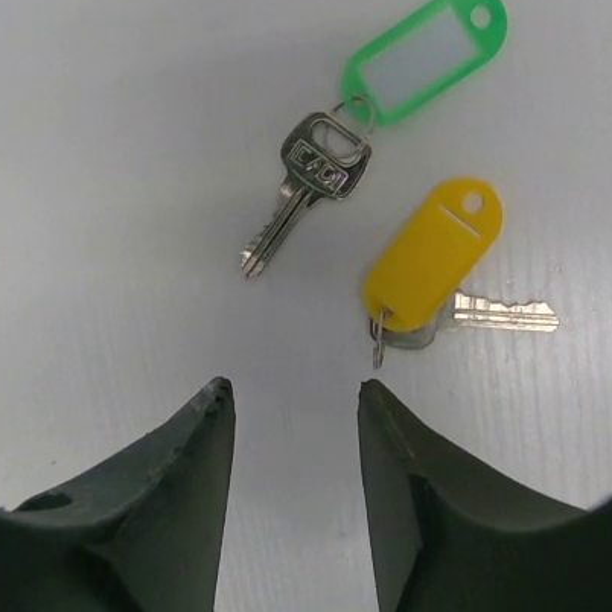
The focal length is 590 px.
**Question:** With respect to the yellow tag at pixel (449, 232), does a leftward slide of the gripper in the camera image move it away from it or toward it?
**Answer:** Away from it

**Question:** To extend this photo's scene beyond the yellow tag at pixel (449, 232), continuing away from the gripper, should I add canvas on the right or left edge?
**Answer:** Right

